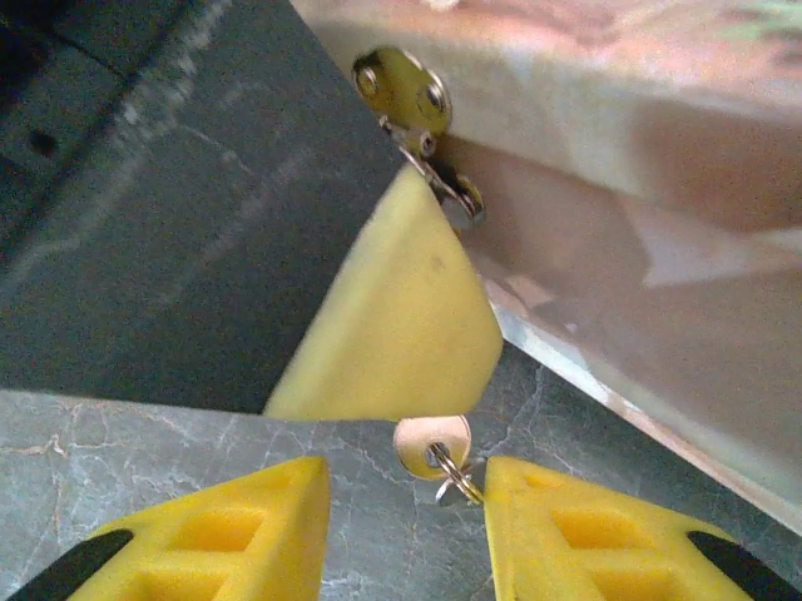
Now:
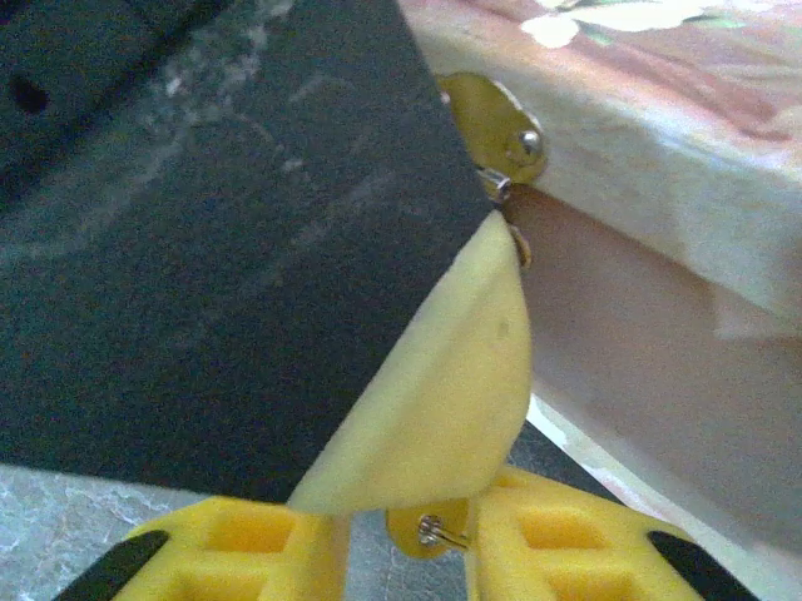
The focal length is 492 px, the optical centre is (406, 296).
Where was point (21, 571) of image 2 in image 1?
hidden
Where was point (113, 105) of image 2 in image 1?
moved
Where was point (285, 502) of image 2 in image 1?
on the gripper
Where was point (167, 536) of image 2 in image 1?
on the gripper
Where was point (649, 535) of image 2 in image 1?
on the gripper
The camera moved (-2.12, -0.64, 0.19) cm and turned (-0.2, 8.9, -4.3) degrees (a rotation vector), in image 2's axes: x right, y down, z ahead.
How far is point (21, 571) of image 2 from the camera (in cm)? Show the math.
Same point in image 1: hidden, so can't triangulate
Depth by eye ≈ 15.4 cm
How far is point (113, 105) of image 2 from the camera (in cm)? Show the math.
Same point in image 1: it moved, so can't triangulate
Depth by eye ≈ 3.7 cm
